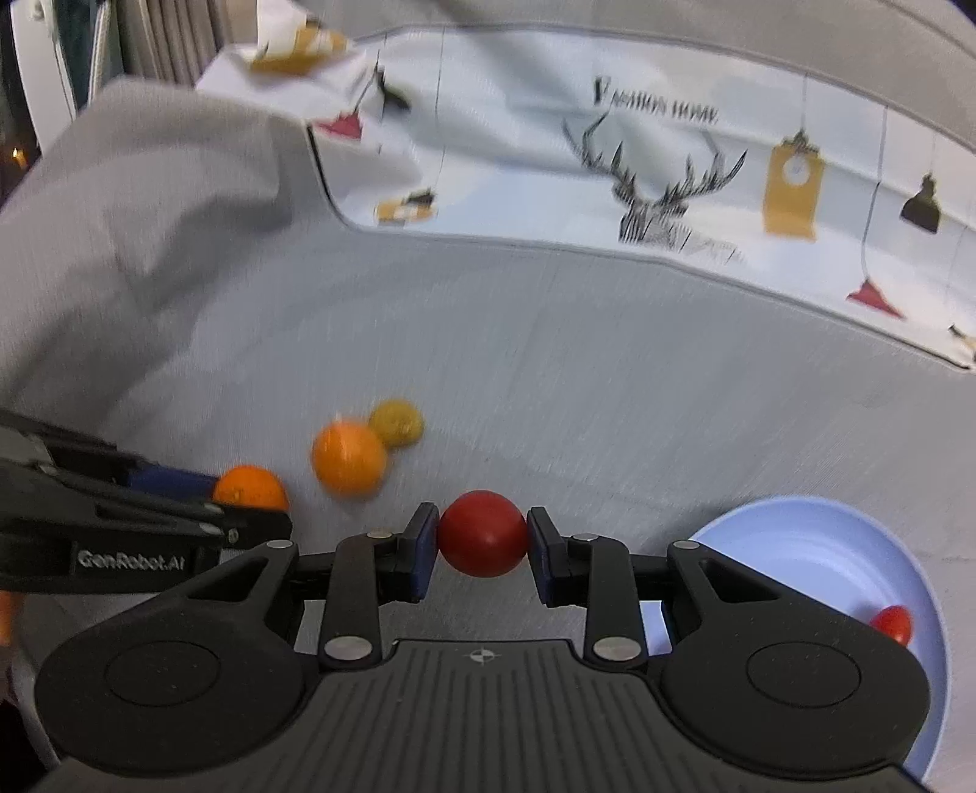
The physical width of the red round fruit comes out to 0.03 m.
The camera sees the pale blue plate at a depth of 0.18 m.
In camera coordinates, the red round fruit has a depth of 0.13 m.
